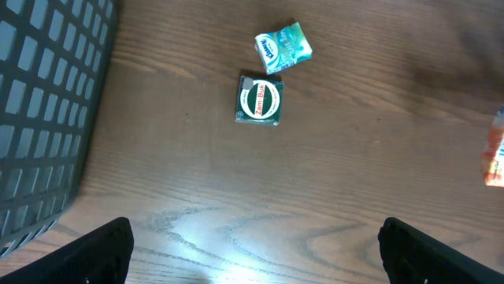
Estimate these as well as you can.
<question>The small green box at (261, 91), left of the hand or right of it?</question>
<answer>right</answer>
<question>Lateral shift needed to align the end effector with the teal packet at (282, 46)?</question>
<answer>3.9 centimeters to the right</answer>
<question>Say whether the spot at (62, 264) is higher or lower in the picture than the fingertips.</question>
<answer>lower</answer>
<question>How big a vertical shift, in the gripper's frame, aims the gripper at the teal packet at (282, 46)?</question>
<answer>3.5 centimeters up</answer>
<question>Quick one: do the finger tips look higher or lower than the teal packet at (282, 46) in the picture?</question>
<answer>lower</answer>
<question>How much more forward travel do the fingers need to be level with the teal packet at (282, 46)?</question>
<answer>31.0 centimeters</answer>
